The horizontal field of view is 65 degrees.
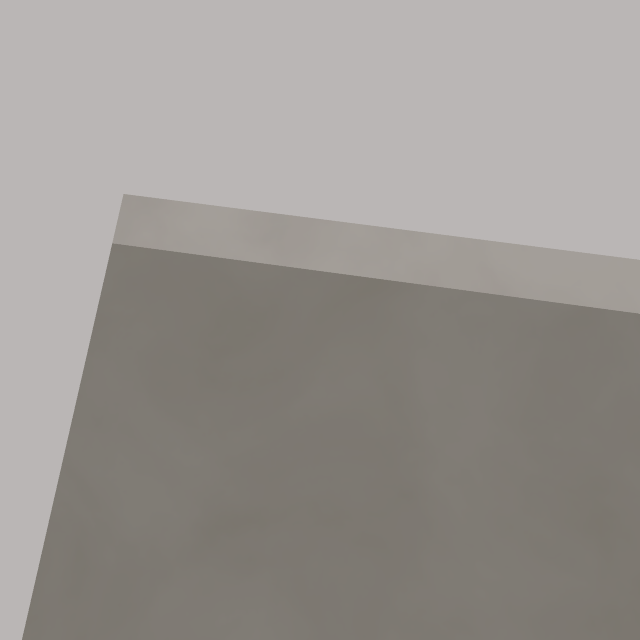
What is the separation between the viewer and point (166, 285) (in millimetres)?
925

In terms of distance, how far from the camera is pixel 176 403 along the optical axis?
0.886 m

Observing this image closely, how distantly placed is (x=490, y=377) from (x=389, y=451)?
0.721 feet

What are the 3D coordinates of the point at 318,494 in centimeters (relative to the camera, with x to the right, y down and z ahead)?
(-0.3, 29.7, 85.1)

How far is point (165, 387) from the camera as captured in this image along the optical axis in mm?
891

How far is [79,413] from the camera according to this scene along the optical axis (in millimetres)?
888

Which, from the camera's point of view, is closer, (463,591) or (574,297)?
(463,591)

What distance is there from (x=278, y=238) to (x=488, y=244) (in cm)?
38.8

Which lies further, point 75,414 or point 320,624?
point 75,414

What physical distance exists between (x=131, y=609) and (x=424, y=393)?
60.9cm

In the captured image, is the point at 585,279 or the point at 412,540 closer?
the point at 412,540

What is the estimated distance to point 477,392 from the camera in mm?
873

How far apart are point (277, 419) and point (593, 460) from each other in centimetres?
54.3

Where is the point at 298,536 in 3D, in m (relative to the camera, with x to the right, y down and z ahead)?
(-0.036, 0.364, 0.840)

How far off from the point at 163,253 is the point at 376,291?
0.403 meters

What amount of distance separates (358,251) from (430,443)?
1.199 feet

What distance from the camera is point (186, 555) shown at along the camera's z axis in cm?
84.0

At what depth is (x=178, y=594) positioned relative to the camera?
830 millimetres

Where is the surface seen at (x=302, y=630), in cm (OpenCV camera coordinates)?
(-2.9, 50.6, 81.4)

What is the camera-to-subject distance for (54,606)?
0.832 metres

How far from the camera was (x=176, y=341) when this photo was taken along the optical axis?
905mm
